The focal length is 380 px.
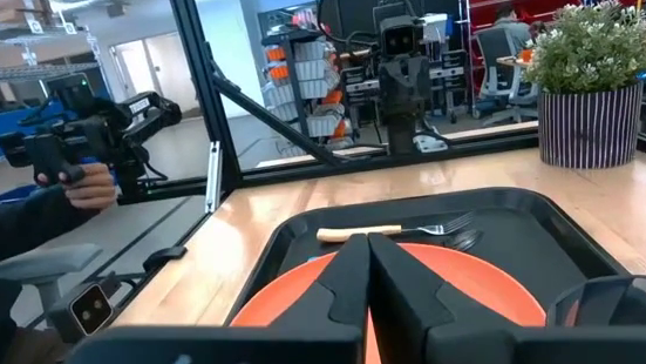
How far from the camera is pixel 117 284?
44.6 centimetres

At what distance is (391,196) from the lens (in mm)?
604

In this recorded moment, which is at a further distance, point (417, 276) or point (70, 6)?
point (70, 6)

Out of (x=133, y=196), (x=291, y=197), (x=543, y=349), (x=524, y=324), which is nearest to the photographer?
(x=543, y=349)

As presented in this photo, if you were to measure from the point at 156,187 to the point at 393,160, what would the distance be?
535mm

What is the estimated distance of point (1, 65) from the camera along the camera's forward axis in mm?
3100

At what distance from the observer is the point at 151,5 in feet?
14.64

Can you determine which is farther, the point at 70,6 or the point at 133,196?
the point at 70,6

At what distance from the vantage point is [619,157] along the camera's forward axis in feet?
1.77

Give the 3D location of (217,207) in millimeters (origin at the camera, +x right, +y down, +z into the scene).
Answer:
(-197, 47, 710)

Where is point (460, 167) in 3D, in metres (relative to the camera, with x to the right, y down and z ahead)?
(0.244, -0.026, 0.668)

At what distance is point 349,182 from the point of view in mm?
698

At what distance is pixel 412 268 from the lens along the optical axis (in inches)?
3.15

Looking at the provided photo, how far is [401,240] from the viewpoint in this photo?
46.4 cm

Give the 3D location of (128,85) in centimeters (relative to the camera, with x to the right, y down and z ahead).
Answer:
(-233.9, -116.3, 454.8)

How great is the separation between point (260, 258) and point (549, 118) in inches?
18.81

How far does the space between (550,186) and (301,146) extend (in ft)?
1.42

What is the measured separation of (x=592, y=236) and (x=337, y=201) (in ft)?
1.15

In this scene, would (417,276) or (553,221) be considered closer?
(417,276)

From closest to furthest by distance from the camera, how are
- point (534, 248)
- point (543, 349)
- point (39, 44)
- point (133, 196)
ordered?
point (543, 349) → point (534, 248) → point (133, 196) → point (39, 44)

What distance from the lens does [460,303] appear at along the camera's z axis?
6.4 centimetres

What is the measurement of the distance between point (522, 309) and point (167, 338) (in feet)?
1.00

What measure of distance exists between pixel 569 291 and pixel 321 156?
60.3cm
